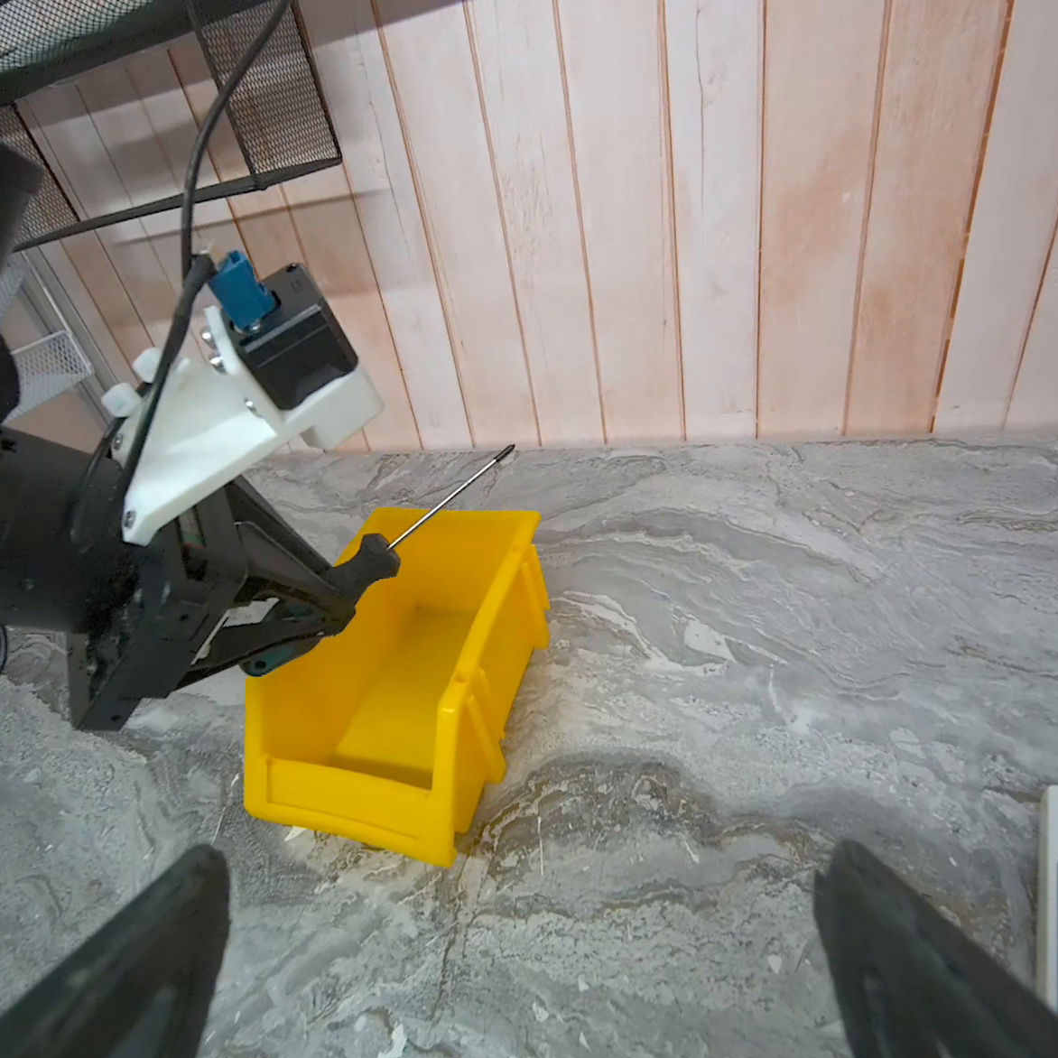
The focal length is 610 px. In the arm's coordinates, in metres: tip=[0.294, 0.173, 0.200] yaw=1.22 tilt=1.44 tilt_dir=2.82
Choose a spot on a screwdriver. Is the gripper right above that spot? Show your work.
Screwdriver: pixel (370, 565)
Going straight down, the gripper lands: below the image
Error right in the image: about -0.085 m
Error up in the image: about 0.176 m
Image right, in the arm's axes = (cos(yaw), sin(yaw)) = (cos(1.22), sin(1.22)) = (0.344, 0.939)
Image up, in the arm's axes = (-sin(yaw), cos(yaw)) = (-0.939, 0.344)
Move = error right * image right + error up * image up = -0.085 * (0.344, 0.939) + 0.176 * (-0.939, 0.344) = (-0.195, -0.019) m
Goal = tip + move = (0.294, 0.173) + (-0.195, -0.019) = (0.099, 0.154) m
Length of the move = sqrt((-0.195)^2 + (-0.019)^2) = 0.196 m
Lined up (within 0.02 m)? 0.196 >= 0.02, so no
